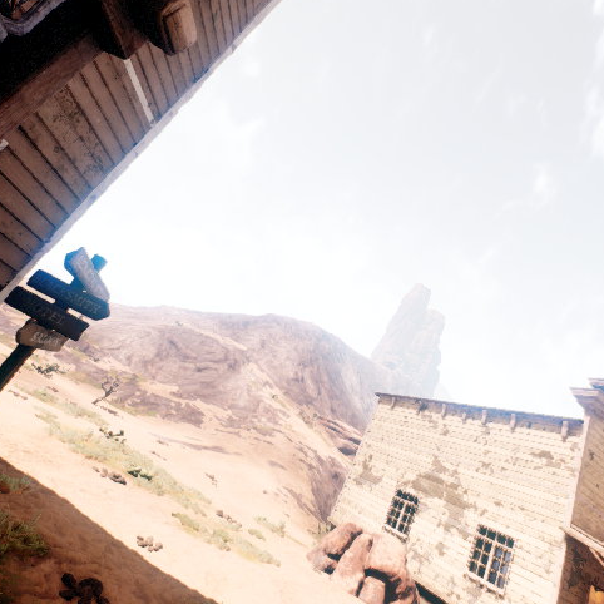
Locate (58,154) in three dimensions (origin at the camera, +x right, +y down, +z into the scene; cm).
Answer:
(-264, -161, 444)

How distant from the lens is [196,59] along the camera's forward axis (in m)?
5.68

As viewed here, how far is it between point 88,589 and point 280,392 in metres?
43.3

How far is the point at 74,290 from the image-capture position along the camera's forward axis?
571 centimetres

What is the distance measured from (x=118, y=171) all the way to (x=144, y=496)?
26.9ft

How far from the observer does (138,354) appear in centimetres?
4249

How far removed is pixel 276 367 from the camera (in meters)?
54.1

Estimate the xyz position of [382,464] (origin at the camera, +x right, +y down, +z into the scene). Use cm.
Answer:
(363, 716, 1795)

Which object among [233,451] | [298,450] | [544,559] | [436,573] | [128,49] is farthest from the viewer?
[298,450]

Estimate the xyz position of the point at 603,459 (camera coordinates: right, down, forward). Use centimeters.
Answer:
(928, 482, 1208)

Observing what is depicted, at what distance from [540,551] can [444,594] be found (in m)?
3.36

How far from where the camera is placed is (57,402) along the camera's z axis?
1638 centimetres

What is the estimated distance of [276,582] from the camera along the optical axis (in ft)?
29.8

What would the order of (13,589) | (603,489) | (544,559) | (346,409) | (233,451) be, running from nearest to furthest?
1. (13,589)
2. (544,559)
3. (603,489)
4. (233,451)
5. (346,409)

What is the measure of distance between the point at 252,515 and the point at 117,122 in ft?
48.6

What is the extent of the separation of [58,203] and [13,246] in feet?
2.18

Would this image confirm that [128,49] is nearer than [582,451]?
Yes

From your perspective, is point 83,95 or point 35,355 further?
point 35,355

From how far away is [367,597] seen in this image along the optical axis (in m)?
11.6

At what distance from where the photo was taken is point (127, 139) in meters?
5.23

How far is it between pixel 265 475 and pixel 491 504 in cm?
1453

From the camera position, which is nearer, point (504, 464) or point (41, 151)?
point (41, 151)

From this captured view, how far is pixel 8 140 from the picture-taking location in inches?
153
